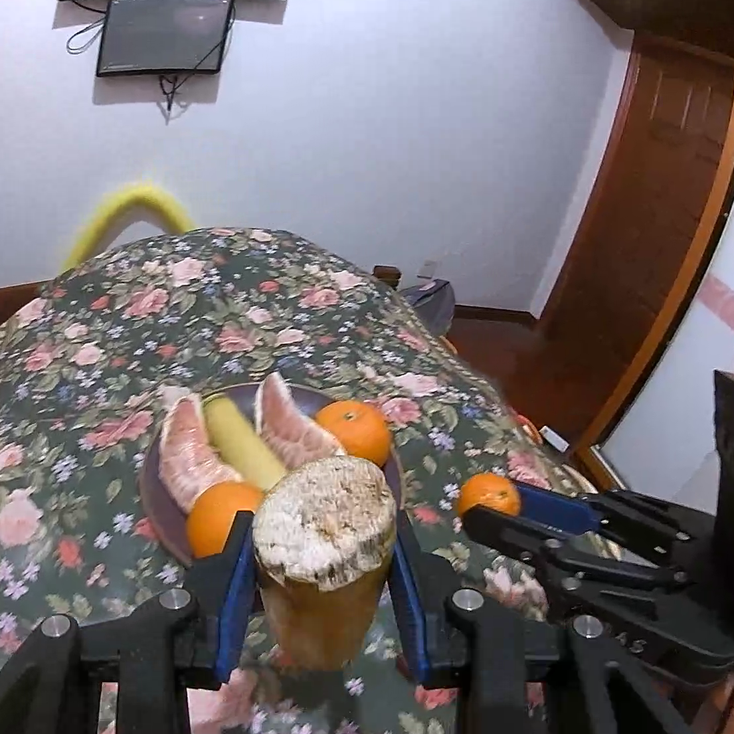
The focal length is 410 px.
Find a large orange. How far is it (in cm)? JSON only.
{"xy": [361, 429], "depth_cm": 29.6}
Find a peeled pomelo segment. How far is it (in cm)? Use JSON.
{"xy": [291, 435], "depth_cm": 29.6}
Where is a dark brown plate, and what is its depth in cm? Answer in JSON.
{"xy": [165, 516], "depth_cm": 25.5}
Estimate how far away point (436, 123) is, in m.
1.27
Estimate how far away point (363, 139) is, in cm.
126.3
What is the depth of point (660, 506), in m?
0.17
